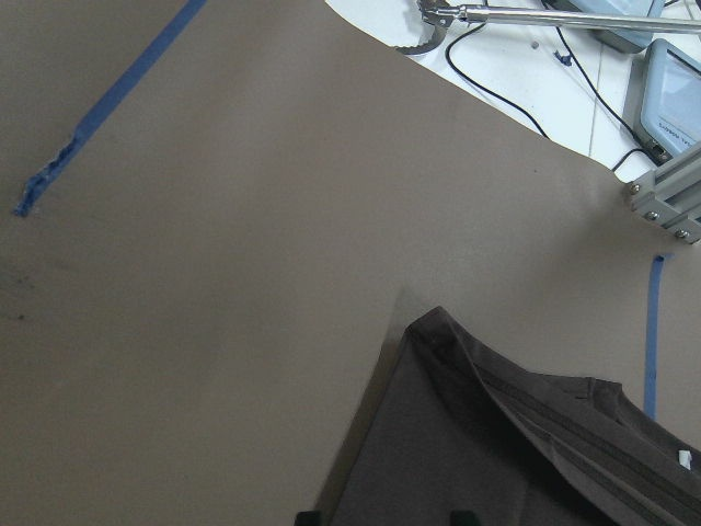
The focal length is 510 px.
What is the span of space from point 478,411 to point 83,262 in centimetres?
23.2

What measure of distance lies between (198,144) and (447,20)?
0.397m

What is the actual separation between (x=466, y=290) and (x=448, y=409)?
3.13 inches

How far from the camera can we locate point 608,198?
1.380 feet

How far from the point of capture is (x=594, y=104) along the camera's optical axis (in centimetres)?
65.3

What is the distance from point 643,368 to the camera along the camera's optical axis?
0.361 meters

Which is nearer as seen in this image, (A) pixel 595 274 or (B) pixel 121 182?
(B) pixel 121 182

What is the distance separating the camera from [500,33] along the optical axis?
0.644 m

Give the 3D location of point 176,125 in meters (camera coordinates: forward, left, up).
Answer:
(0.308, 0.105, 0.085)

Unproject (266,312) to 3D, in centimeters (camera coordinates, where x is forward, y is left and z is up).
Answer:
(28.0, 4.6, -2.6)

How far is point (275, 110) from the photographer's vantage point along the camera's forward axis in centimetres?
33.9

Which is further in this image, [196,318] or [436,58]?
[436,58]

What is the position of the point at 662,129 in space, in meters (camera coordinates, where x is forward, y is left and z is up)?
(0.630, -0.386, 0.169)

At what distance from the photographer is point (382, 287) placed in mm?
313

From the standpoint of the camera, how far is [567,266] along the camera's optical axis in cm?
37.5

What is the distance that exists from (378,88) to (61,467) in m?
0.309

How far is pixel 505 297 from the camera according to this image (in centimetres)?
34.3

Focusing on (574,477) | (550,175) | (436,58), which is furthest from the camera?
(436,58)

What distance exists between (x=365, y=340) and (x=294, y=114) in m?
0.160

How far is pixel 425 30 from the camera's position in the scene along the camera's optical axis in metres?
0.590

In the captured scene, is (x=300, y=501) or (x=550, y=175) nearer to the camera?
(x=300, y=501)

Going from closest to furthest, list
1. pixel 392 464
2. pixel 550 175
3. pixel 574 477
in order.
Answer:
pixel 392 464 → pixel 574 477 → pixel 550 175

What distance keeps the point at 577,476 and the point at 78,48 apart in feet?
1.300
